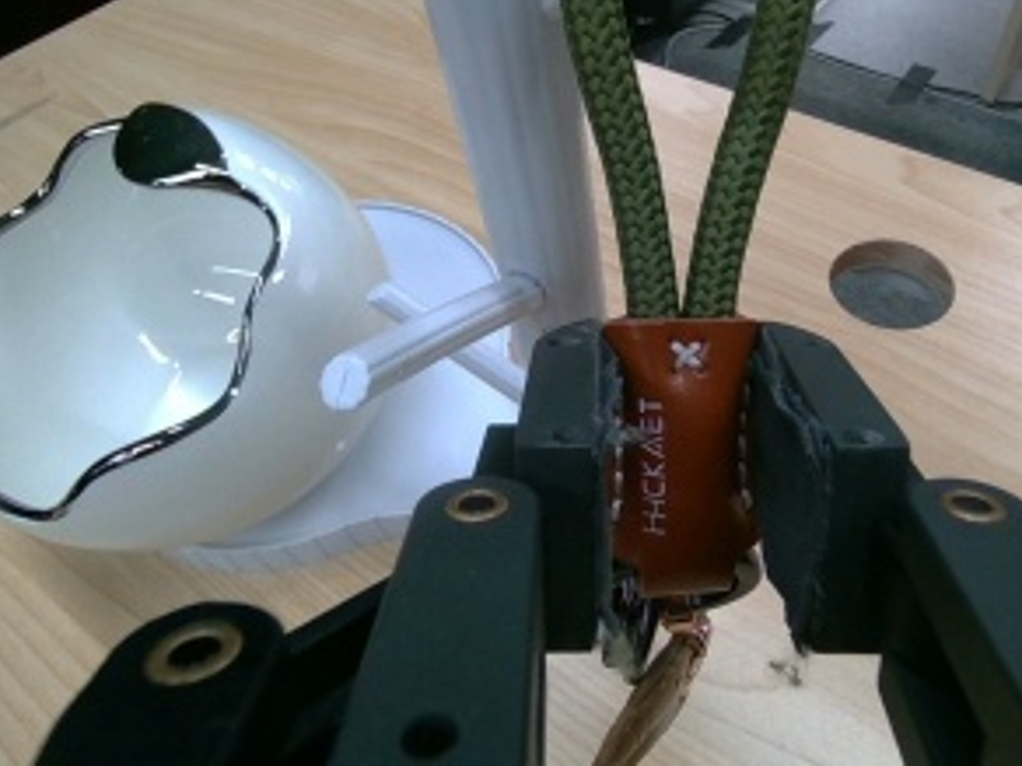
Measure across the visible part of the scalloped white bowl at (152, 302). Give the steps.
Physical size: about 12.2 cm
Edge pixels: (161, 106), (161, 547)
Size in pixels = 547 - 106 = 441 px
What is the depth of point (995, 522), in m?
0.07
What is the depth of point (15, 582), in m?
0.26
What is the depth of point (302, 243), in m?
0.20
